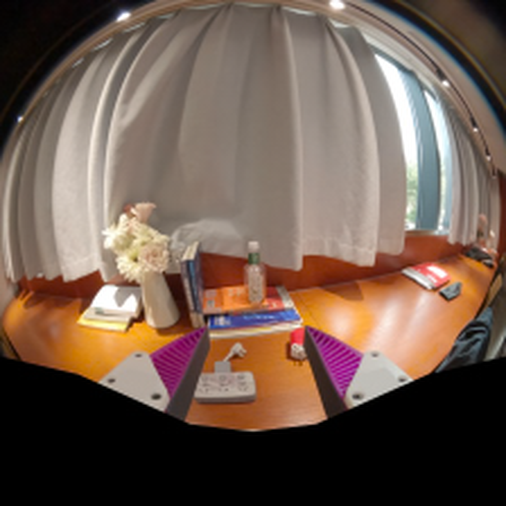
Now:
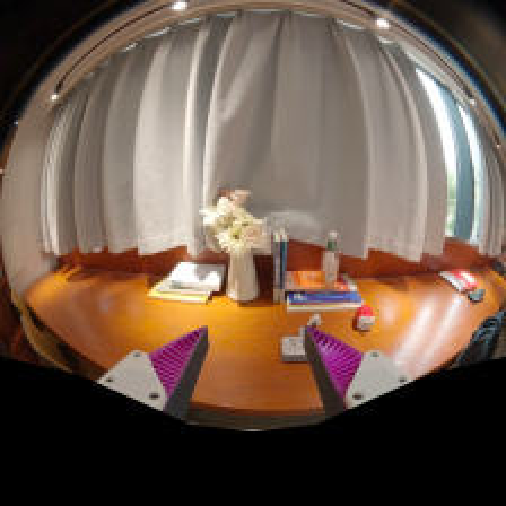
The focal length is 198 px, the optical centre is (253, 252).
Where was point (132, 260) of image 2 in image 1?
[67, 285]
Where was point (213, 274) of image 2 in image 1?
[131, 298]
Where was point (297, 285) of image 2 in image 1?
[218, 307]
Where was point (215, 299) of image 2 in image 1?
[136, 326]
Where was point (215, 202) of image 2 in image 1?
[116, 220]
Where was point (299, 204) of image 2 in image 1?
[216, 211]
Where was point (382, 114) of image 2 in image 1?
[321, 96]
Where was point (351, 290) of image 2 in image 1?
[286, 307]
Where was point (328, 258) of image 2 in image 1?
[251, 273]
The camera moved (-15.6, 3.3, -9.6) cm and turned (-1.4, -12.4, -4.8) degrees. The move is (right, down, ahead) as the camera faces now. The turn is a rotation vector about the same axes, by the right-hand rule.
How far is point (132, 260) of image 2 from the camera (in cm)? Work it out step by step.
In image 1: (67, 285)
Lens distortion: too large to triangulate
Depth ~ 95.0 cm
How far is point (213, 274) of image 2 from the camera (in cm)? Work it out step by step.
In image 1: (131, 298)
Lens distortion: too large to triangulate
Depth ~ 79.8 cm
